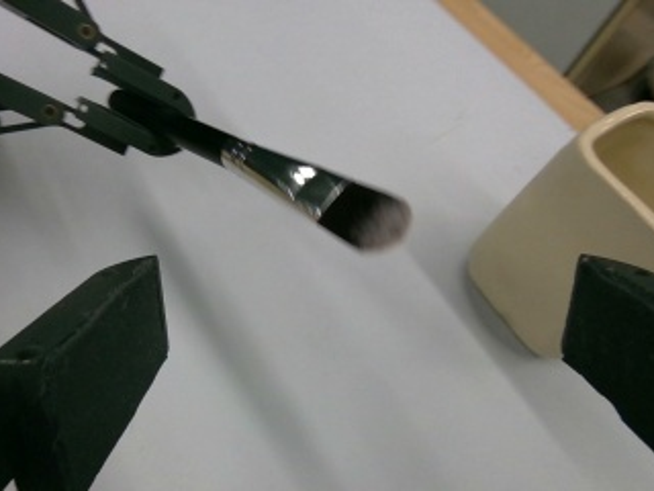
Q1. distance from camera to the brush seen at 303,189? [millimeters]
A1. around 133 millimeters

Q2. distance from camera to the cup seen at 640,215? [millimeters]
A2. around 167 millimeters

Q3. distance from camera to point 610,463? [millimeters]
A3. around 224 millimeters

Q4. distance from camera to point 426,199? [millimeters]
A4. around 293 millimeters

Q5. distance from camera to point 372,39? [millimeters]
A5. around 380 millimeters

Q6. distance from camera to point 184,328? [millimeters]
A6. around 212 millimeters

